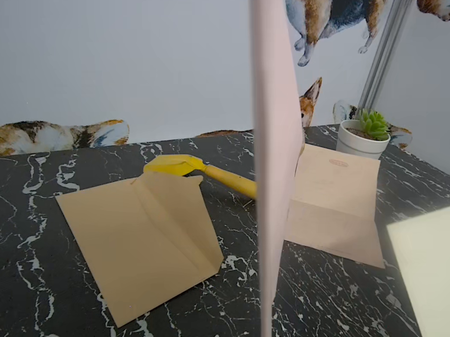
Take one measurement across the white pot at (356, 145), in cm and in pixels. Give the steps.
Actual span ≈ 8.6 cm
Opposite edges: (338, 133), (387, 144)
Apparent span = √((387 - 338)² + (144 - 133)²) = 50 px
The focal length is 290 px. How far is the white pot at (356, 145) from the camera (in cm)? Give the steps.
Depth = focal length × actual span / apparent span = 290 × 8.6 / 50 = 49.9 cm
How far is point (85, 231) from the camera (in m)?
0.341
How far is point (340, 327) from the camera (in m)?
0.303
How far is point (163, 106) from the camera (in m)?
0.551
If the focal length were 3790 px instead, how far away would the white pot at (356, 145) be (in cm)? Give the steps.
Depth = focal length × actual span / apparent span = 3790 × 8.6 / 50 = 651.9 cm
